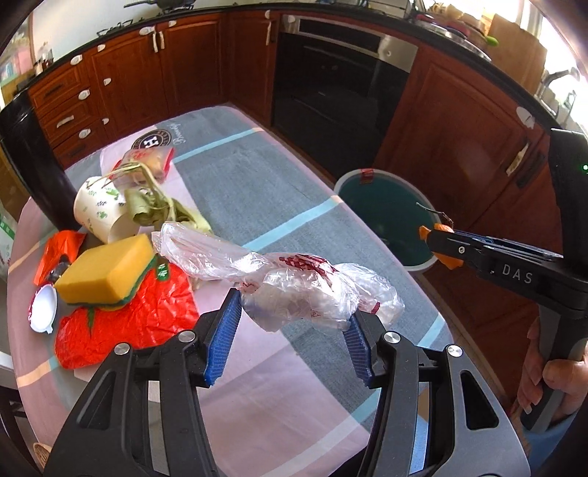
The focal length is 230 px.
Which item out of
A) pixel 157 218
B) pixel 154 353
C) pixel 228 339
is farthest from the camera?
pixel 157 218

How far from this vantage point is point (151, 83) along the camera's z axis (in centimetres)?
86.0

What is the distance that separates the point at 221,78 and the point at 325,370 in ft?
4.99

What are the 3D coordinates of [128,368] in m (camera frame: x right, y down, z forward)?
(-0.053, 0.043, 0.052)

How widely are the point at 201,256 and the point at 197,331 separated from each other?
39 millimetres

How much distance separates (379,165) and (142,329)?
0.74m

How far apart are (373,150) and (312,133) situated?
30.9cm

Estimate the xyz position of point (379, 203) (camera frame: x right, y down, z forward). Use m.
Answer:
(0.211, -0.081, 0.486)

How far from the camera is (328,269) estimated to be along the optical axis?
3.95 inches

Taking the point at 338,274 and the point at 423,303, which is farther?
the point at 423,303

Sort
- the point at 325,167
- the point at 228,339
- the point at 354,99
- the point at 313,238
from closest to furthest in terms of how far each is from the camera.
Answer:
1. the point at 228,339
2. the point at 313,238
3. the point at 354,99
4. the point at 325,167

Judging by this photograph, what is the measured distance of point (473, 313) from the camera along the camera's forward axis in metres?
0.55

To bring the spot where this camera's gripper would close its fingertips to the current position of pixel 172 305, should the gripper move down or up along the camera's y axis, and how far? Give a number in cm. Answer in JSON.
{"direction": "down", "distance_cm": 2.1}

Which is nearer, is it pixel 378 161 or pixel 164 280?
pixel 164 280

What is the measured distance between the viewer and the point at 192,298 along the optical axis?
0.579ft

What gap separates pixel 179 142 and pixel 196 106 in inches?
44.23

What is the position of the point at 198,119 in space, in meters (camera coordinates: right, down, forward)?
(-0.182, -0.246, 0.393)

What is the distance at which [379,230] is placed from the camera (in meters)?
0.55

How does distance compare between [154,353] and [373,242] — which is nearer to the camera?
[154,353]

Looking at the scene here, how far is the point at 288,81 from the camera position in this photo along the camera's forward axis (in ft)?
2.59

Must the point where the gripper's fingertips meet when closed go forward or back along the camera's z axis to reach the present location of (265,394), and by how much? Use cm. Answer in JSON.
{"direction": "forward", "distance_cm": 3.4}

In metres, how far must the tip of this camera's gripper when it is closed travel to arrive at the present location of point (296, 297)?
0.04

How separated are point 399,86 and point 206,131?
0.51 m

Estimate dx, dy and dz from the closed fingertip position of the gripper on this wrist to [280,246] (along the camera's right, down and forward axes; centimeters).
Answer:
(-0.8, -2.6, 12.0)

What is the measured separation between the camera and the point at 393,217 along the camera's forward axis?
0.49 m

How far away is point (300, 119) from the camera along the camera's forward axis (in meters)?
0.87

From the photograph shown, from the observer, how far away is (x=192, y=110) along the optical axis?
1170mm
